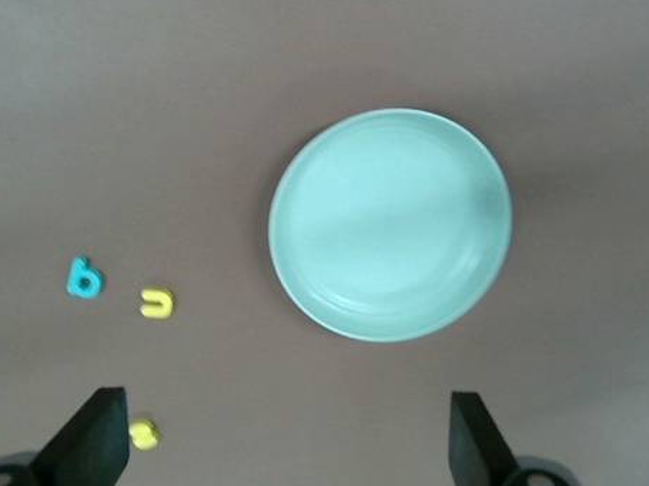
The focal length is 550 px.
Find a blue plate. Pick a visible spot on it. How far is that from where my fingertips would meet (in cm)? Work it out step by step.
Where the fingertips would meet: at (293, 404), depth ≈ 16.4 cm
Blue plate: at (391, 208), depth ≈ 46.5 cm
Forward = object depth − fingertip depth = 46.5 − 16.4 = 30.1 cm
Right of the fingertips ≈ 6.2 cm
Down from the fingertips ≈ -5.5 cm
Total distance = √(forward² + right² + down²) = √(30.1² + 6.2² + (-5.5)²) = 31.2 cm
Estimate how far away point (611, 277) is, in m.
0.507
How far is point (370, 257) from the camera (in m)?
0.474
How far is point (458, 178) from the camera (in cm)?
46.2
